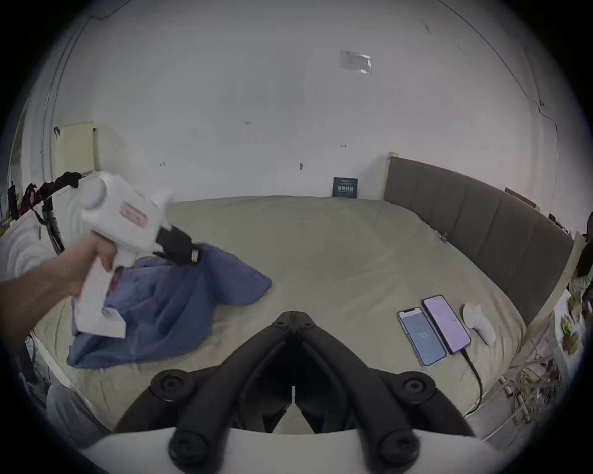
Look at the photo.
pixel column 359, row 197 depth (from camera) ... 1209 millimeters.
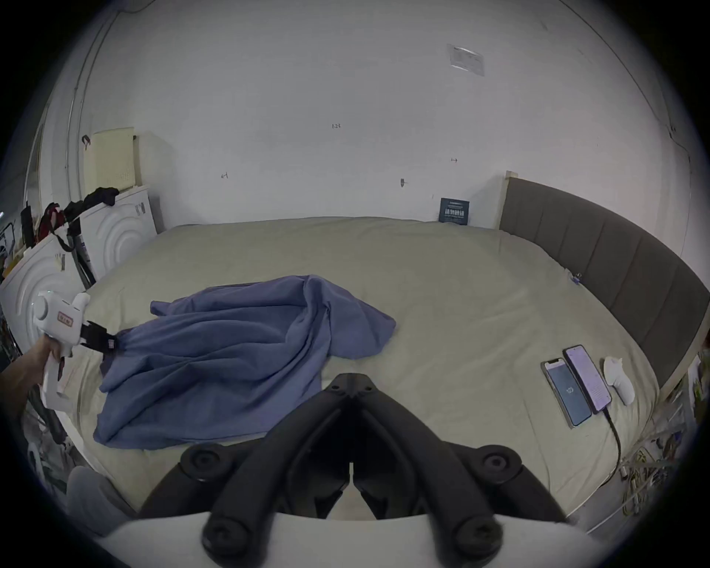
pixel column 445, row 280 depth (from camera) ... 497 millimeters.
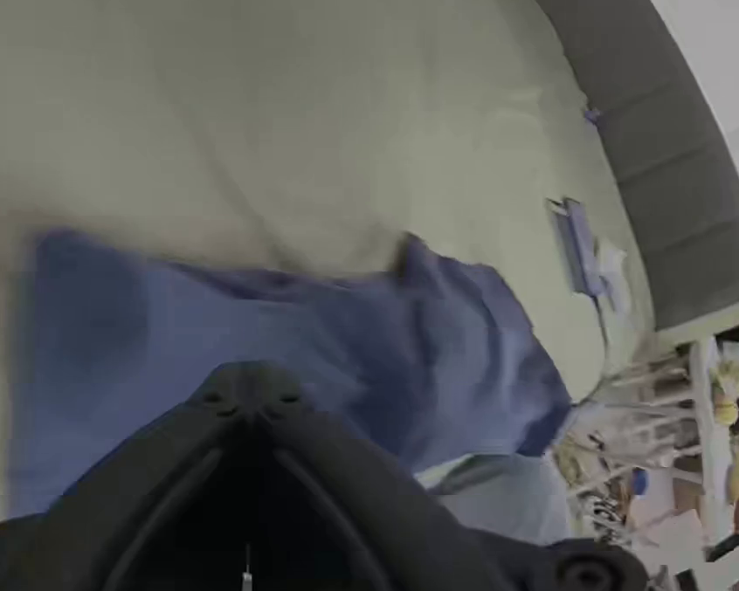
pixel column 241, row 53 depth (from camera) ... 287 millimeters.
